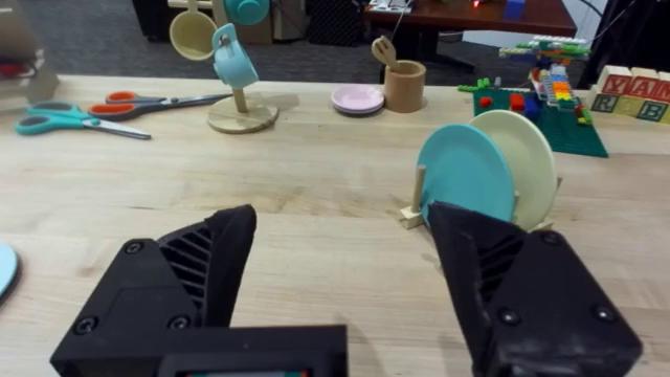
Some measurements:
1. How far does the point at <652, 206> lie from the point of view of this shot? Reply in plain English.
I'd say 0.415 m.
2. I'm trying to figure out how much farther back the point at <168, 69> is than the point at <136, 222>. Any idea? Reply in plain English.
Looks like 2.397 m.
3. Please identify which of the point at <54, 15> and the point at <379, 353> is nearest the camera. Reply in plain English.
That would be the point at <379, 353>.
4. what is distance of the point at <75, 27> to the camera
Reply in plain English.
About 3.476 m from the camera.
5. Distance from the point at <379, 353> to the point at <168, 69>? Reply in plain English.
Somewhere around 2.971 m.
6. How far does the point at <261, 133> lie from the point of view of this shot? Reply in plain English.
0.525 m, roughly.
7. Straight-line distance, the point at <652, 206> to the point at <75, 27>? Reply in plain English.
That's roughly 4.353 m.
